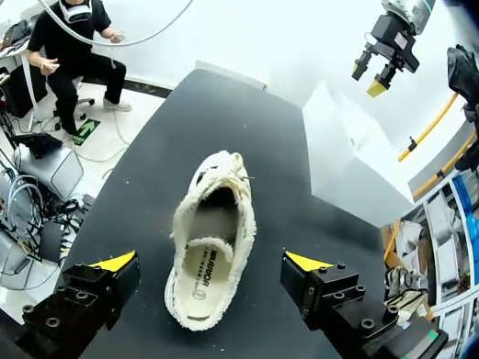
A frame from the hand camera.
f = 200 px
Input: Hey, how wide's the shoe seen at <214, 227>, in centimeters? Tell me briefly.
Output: Looks like 8.0 cm.
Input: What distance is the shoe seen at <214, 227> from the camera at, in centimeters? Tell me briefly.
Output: Roughly 21.9 cm from the viewpoint.
